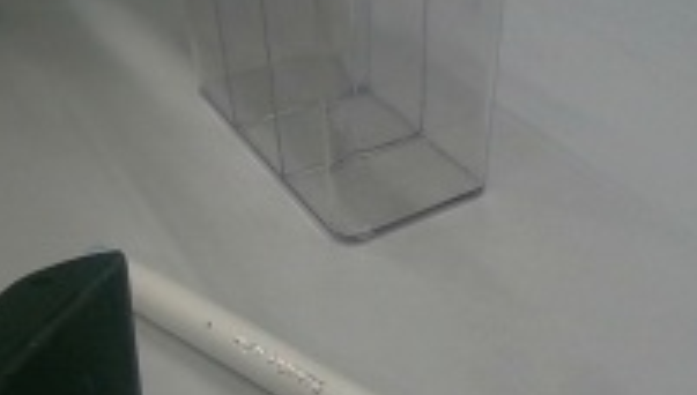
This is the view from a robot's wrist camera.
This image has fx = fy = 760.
In this image, the depth of the box located at [348, 29] is roughly 19.8 centimetres.
Pixel [171, 223] and the pen located at [327, 393] differ in depth, and the closer of them is the pen located at [327, 393].
From the camera's viewpoint, the farther of pixel [615, 74] and pixel [455, 213] is pixel [615, 74].
In the real scene, pixel [497, 372] and the pen located at [327, 393] are separated by 4.8 centimetres, point to point.
Given pixel [421, 147] and pixel [497, 372], the farther one from the lens is pixel [421, 147].
As the crow flies, the box located at [348, 29] to pixel [681, 126] is 16.5 centimetres.
In camera coordinates, pixel [397, 39] has a depth of 20.8 centimetres.
The z-distance from the camera to pixel [681, 126] is 29.5 centimetres.
